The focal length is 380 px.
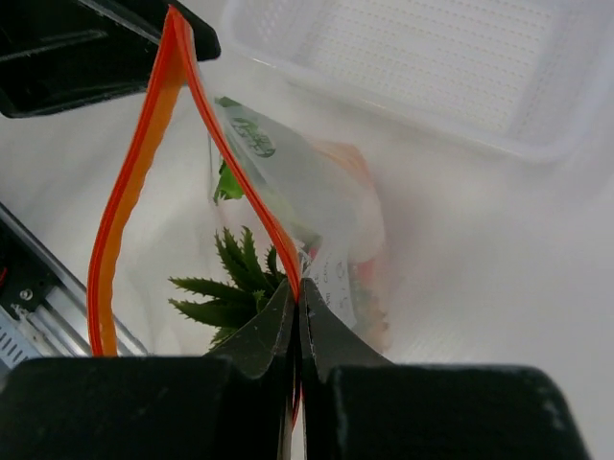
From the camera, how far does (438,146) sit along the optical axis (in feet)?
1.384

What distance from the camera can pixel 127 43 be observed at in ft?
0.509

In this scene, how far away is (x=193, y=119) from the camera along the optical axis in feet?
1.546

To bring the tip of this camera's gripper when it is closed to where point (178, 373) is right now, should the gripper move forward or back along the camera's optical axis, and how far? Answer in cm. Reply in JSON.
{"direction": "back", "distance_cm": 11.6}

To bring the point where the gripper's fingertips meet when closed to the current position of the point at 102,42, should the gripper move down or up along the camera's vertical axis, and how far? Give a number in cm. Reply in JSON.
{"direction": "up", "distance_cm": 10.0}

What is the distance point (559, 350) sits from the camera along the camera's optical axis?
1.226ft

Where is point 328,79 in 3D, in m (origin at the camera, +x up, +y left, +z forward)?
(0.142, -0.020, 0.345)

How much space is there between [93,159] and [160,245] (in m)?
0.153

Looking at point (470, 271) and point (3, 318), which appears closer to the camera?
point (470, 271)

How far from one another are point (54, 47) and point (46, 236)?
40.2 cm

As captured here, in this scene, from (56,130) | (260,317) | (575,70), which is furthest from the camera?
(56,130)

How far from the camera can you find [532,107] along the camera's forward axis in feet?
1.345

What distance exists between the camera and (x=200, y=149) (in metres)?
0.464

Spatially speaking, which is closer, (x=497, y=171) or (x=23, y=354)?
(x=497, y=171)

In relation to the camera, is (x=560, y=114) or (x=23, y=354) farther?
(x=23, y=354)

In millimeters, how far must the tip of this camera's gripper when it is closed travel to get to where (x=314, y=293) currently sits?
27

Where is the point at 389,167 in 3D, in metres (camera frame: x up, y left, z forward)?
(0.075, -0.093, 0.426)

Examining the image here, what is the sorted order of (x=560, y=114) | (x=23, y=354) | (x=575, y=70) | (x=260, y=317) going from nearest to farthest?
(x=260, y=317) < (x=560, y=114) < (x=575, y=70) < (x=23, y=354)

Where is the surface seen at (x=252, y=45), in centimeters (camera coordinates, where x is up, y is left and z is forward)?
(19.8, 5.7, 39.4)

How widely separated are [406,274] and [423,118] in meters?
0.166

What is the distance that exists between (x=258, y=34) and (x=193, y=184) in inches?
7.35

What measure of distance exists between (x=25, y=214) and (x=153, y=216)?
7.19 inches

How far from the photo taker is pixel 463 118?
16.53 inches

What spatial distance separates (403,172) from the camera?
0.423 m

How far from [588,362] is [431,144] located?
0.898ft

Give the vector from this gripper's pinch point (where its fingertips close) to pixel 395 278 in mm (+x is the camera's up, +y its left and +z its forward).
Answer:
(-29, -100, 258)

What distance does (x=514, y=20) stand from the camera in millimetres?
427
